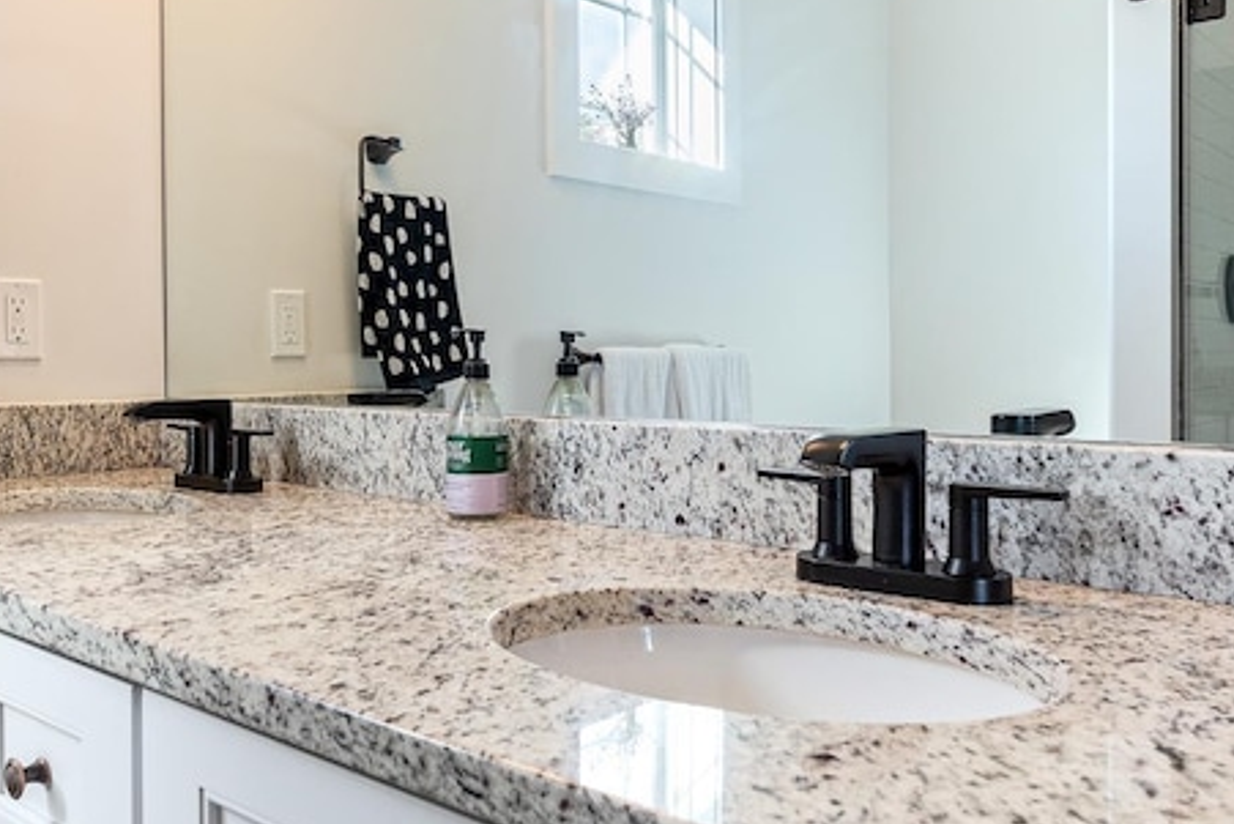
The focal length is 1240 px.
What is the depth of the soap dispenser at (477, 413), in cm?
134.8
